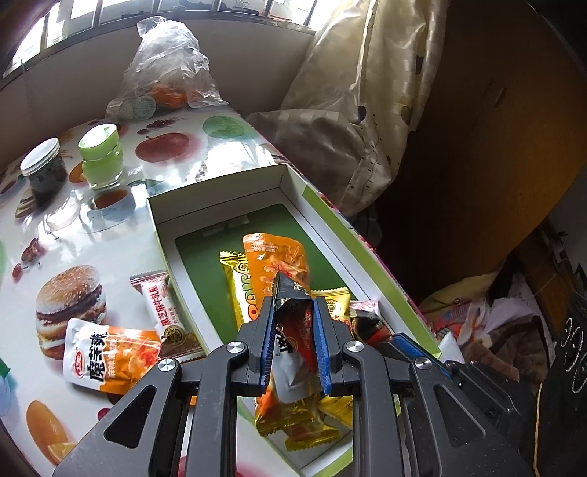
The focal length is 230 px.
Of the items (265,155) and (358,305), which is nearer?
(358,305)

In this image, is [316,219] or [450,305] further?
[450,305]

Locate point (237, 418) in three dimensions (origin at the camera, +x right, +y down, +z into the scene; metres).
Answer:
(-0.037, 0.117, 0.118)

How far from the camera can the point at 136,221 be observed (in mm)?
184

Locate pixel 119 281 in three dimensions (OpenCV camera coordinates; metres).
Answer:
(-0.144, 0.029, 0.147)

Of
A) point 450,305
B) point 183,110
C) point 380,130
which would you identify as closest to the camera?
point 183,110

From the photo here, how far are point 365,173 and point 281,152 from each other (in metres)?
0.220

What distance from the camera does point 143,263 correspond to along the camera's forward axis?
0.537 feet

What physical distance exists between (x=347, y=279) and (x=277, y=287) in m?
0.099

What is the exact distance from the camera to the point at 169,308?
5.29 inches

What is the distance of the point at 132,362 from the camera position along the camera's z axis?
111 mm

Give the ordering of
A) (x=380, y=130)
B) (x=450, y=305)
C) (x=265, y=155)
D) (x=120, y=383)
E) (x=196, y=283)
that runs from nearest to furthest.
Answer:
(x=120, y=383) < (x=196, y=283) < (x=265, y=155) < (x=380, y=130) < (x=450, y=305)

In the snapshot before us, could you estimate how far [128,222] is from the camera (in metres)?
0.181

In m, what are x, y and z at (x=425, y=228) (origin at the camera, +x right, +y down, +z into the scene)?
(0.521, -0.070, 0.765)

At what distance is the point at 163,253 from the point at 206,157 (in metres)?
0.178

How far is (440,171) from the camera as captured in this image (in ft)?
2.060

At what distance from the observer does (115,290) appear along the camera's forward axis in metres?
0.142

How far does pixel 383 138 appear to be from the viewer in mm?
480

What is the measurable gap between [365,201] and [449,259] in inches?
18.96

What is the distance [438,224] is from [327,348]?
844 millimetres

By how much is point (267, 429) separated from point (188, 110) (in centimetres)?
47.1

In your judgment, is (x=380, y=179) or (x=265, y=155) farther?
(x=380, y=179)

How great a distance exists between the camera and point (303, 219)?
235 millimetres
